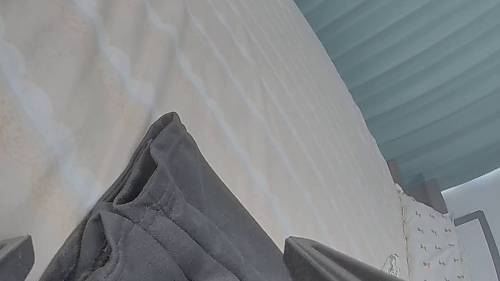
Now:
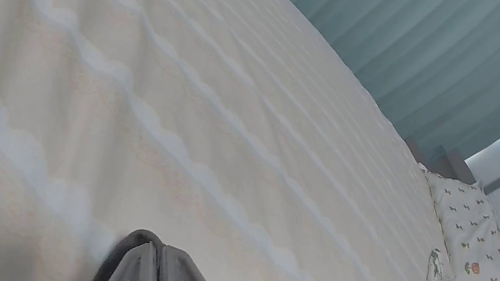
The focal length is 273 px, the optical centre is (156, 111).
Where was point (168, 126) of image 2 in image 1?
[195, 72]
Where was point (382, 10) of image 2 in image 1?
[385, 36]
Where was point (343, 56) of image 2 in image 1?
[341, 72]
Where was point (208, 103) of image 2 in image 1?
[221, 67]
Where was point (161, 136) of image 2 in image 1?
[191, 76]
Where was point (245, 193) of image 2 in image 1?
[238, 128]
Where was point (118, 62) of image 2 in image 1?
[169, 26]
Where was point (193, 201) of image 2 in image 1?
[206, 118]
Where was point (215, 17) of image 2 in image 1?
[233, 11]
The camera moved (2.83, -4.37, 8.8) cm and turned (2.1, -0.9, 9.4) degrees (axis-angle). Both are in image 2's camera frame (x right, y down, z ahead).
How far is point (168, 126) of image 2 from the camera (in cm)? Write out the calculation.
Same point in image 1: (195, 72)
Lens distortion: small
With the camera's turn undone = (195, 72) rotated by (-2.1, 0.9, -9.4) degrees = (193, 76)
Disparity in y = 76 − 126 = -50 px
Pixels from centre = 76 − 111 = -35 px
Depth = (focal length × move down − pixels from centre × move ahead) ÷ disparity = (273 × (-4.37) − (-35) × 8.8) ÷ (-50) = (-1193.01 − (-308)) ÷ (-50) = -885.01 ÷ (-50) = 17.7 cm
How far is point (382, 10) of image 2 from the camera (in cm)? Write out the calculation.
Same point in image 1: (385, 36)
Lens distortion: too large to triangulate
Depth by eye ≈ 107.9 cm
